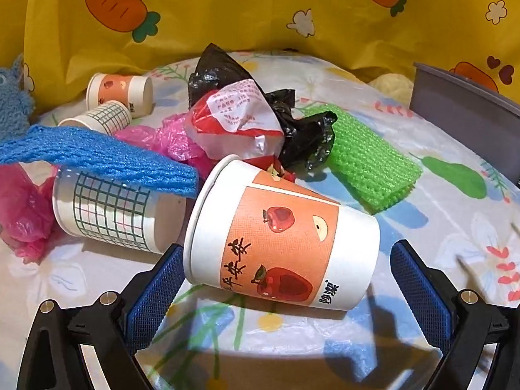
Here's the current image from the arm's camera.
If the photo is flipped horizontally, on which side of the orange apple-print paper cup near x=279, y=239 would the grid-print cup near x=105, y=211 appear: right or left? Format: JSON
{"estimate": "right"}
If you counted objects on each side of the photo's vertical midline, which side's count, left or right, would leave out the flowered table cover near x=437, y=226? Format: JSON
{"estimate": "left"}
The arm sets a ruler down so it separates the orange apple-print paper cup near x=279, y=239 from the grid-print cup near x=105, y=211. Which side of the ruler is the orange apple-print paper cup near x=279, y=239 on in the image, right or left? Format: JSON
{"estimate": "right"}
